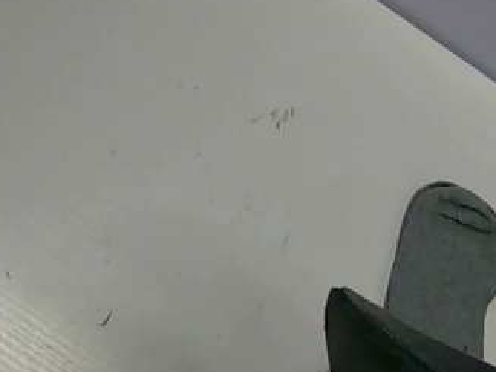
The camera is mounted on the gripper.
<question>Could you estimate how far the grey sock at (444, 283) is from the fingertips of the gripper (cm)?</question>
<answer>approx. 37.6 cm</answer>
